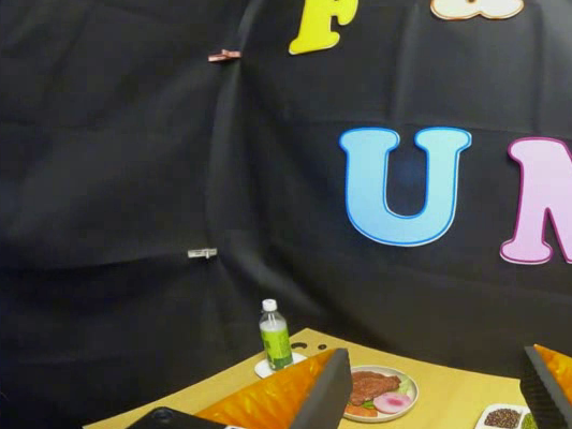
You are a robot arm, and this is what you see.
Measured point to point, the green-labelled bottle near (275, 335) and the point at (379, 89) are 29in apart.
Of the point at (540, 179) and the green-labelled bottle near (275, 335), the more distant from the viewpoint is the green-labelled bottle near (275, 335).
Of the two, the point at (165, 109) and the point at (332, 54), the farther is the point at (165, 109).
Seen from the camera, the point at (230, 422) lies at a depth of 4in.
Of the point at (379, 89) and the point at (517, 393), nearest the camera position is the point at (517, 393).
From the lens, the point at (500, 330) is about 27in away.
distance from the point at (540, 179) to the point at (517, 393) is roughly 22in
A straight line from the point at (165, 109) to the point at (230, 422) would be 45in long.
